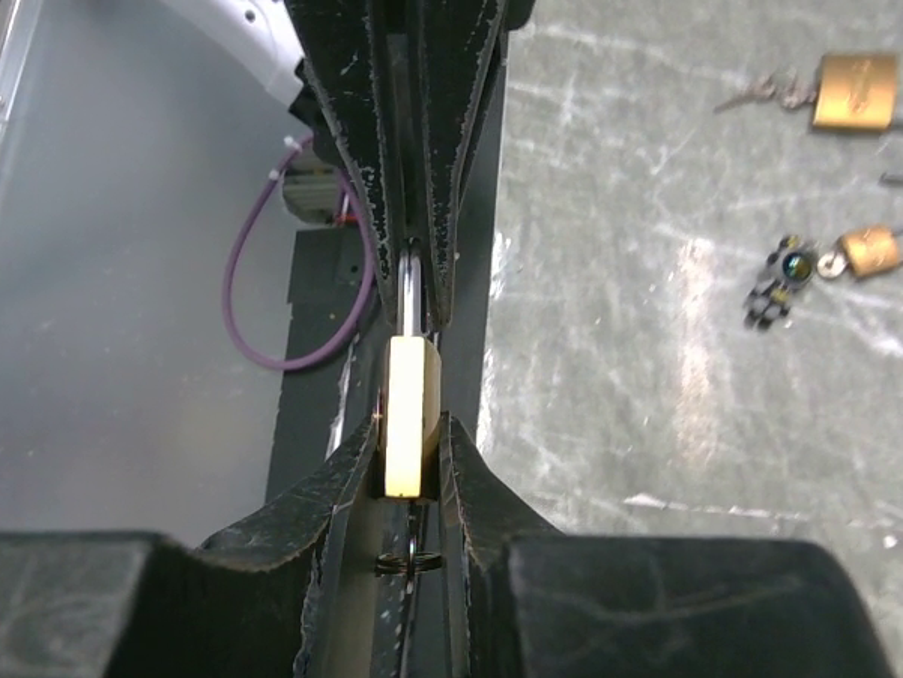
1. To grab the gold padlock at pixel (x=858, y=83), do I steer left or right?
right
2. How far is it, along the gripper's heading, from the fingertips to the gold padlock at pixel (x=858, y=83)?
about 12.8 inches
